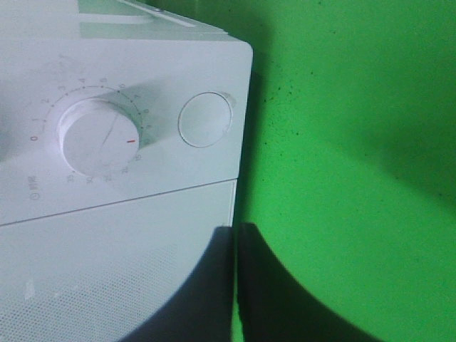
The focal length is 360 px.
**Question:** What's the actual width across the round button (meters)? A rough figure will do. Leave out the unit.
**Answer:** 0.03

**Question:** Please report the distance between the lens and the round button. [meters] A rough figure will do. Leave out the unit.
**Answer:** 0.21

